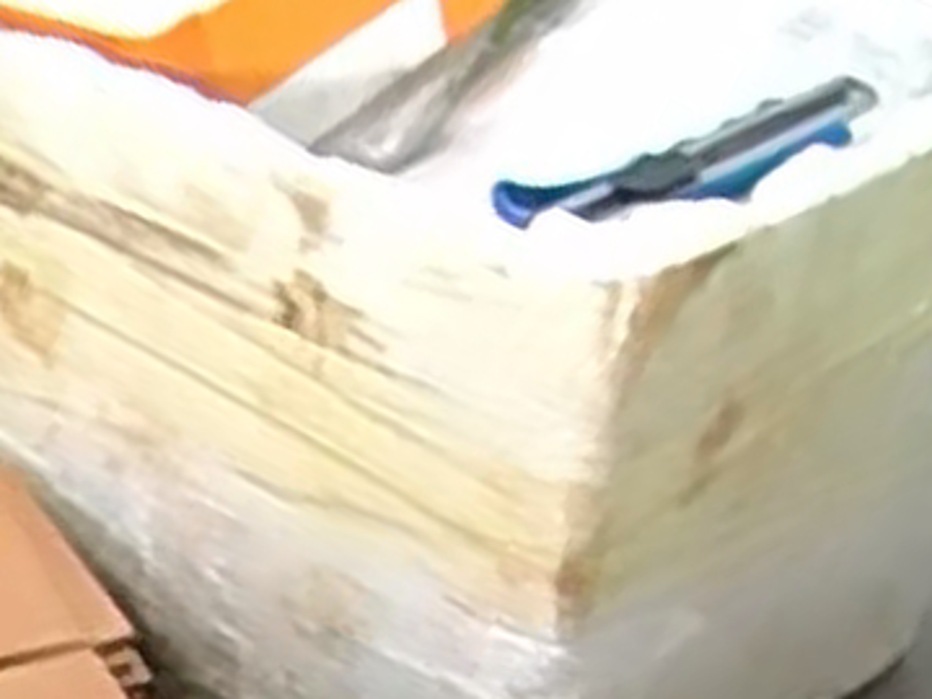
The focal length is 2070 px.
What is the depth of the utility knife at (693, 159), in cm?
72.7
